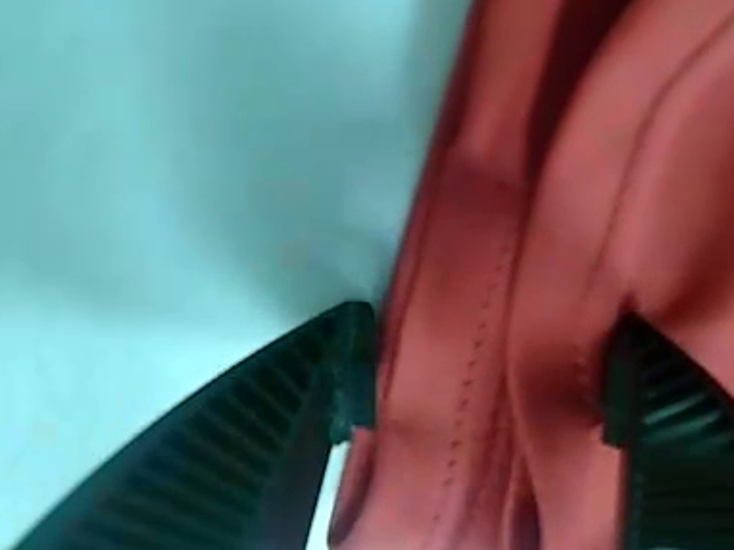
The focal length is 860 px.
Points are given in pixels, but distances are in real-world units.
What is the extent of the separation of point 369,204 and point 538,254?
0.02 metres

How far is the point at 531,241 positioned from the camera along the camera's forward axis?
0.10 metres

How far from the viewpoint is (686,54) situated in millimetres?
91

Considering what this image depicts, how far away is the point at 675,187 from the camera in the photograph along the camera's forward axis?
10.3cm

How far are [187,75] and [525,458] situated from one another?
2.59 inches

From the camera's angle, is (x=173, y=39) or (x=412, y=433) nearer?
(x=173, y=39)

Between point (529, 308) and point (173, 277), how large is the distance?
45 mm

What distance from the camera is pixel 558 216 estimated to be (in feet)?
0.34

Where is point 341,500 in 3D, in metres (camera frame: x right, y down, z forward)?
(-0.004, 0.032, 0.128)

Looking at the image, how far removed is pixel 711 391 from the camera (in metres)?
0.10

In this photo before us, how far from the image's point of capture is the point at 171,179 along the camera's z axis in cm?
10.5

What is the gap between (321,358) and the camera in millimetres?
110

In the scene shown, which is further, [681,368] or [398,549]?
[398,549]

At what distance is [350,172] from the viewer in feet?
0.34

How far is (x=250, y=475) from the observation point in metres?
0.10

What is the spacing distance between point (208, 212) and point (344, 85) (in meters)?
0.02

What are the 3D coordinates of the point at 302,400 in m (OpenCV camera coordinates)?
(-0.008, 0.015, 0.105)

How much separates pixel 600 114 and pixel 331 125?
0.03 meters

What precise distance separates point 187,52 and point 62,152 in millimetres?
20

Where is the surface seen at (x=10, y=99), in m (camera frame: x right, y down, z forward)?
(-0.041, -0.020, 0.101)
